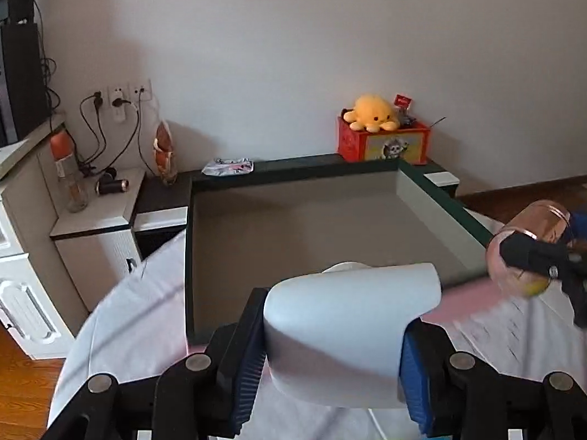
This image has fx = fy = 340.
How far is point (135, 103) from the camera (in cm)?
106.4
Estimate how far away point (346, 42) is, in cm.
122.7
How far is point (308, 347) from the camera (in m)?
0.09
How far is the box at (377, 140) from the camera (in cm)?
136.8
